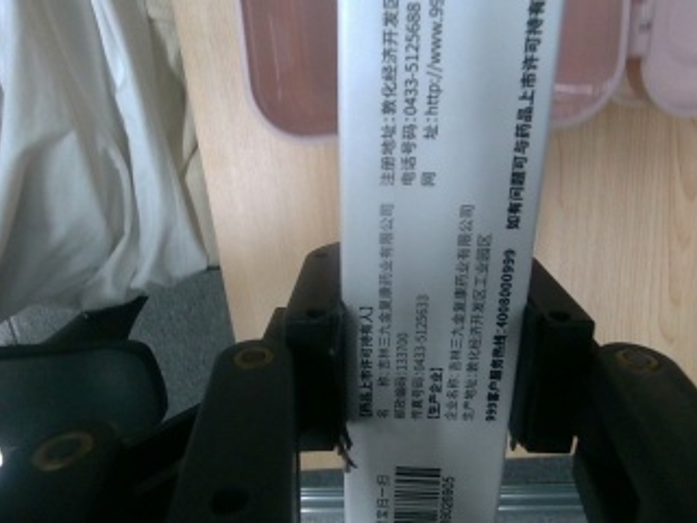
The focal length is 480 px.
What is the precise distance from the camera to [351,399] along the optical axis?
0.086 meters

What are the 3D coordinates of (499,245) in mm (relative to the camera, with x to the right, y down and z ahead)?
(24, -3, 75)

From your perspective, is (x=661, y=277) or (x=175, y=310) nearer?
(x=661, y=277)

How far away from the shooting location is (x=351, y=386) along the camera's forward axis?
3.36 inches

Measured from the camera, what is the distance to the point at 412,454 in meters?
0.089

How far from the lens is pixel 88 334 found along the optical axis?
486 millimetres

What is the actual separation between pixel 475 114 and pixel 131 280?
41.1 cm

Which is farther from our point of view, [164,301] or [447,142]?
[164,301]

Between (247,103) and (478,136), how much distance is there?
28.6 centimetres

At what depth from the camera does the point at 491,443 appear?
0.286ft

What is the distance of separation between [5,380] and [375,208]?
44.8cm

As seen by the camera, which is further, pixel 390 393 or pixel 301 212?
pixel 301 212

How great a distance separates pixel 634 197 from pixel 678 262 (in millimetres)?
67

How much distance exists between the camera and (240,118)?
0.331 metres

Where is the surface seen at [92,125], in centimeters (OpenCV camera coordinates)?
(-16.9, -9.0, 32.0)

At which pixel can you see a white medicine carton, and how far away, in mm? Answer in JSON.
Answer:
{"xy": [438, 251], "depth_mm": 76}

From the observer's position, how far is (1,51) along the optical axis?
27.8 centimetres

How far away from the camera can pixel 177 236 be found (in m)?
0.396
